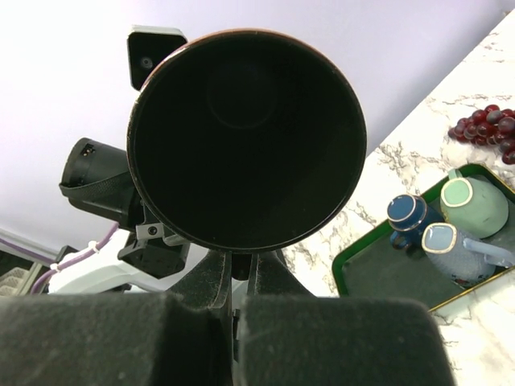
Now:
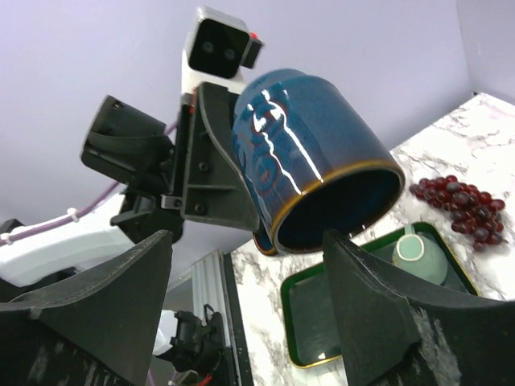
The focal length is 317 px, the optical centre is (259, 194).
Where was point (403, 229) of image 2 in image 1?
[447, 177]
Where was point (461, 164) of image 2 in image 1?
[504, 92]
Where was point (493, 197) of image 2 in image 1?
out of view
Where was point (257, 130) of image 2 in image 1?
moved
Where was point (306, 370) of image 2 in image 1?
hidden
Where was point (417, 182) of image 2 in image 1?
[455, 125]
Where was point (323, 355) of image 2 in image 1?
hidden
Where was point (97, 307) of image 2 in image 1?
on the gripper
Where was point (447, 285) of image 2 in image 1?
[512, 224]
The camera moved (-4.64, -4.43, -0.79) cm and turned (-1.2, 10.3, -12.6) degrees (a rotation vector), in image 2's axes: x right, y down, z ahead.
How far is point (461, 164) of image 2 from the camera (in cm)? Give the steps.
Match in image 1: (504, 92)
Lens distortion: small
Without the rotation = (504, 92) rotated by (1.2, -10.3, 12.6) degrees = (439, 141)
Shift in y = 141 − 164 = -23 px
Pixels from centre = 141 − 194 = -53 px
Depth = (focal length × move down − pixels from centre × move ahead) / shift = (317 × (-4.43) − (-53) × (-0.79)) / (-23) = (-1404.31 − 41.87) / (-23) = -1446.18 / (-23) = 62.9 cm
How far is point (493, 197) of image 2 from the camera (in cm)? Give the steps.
Match in image 1: out of view, so can't triangulate
Estimated depth ≈ 54.0 cm
